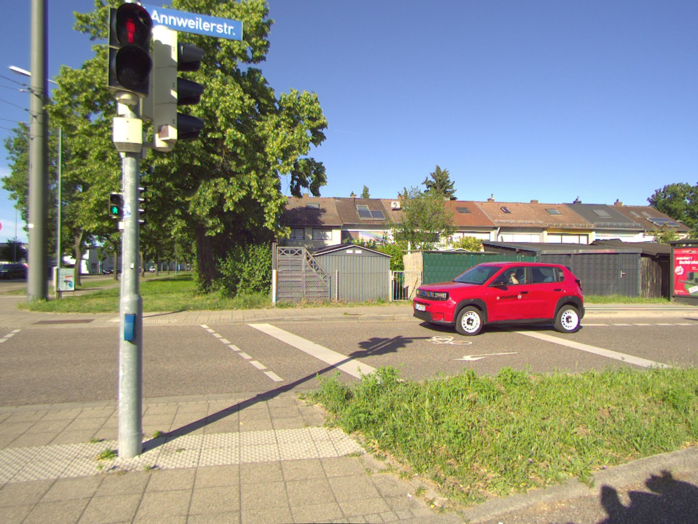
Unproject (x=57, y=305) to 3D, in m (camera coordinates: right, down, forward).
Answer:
(-8.44, 1.20, 12.12)

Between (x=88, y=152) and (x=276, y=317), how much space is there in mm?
8425

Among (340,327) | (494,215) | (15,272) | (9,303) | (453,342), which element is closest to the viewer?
(453,342)

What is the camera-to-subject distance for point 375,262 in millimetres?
14560

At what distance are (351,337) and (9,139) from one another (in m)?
31.0

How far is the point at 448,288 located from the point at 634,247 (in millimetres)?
14546

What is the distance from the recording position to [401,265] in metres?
17.2

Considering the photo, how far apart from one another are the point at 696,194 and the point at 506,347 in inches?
3584

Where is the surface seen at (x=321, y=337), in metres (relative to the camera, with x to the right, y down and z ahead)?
(-0.52, 1.35, 7.91)

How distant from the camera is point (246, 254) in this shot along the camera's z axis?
14210 mm

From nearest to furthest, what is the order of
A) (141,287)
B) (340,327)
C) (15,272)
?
(141,287) → (340,327) → (15,272)

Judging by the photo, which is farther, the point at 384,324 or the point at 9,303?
the point at 9,303

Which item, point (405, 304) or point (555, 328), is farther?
point (405, 304)

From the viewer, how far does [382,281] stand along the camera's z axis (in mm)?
14664

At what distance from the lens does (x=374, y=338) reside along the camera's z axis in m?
8.02

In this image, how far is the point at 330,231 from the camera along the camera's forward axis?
122 ft

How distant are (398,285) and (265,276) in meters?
5.68

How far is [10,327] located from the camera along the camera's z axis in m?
8.59

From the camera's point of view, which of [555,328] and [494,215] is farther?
[494,215]

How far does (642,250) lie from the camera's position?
1840cm

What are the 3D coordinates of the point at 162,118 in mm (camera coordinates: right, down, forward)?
(-1346, -992, 3062)

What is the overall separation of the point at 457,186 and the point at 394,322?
182 ft

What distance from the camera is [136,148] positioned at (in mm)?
2992
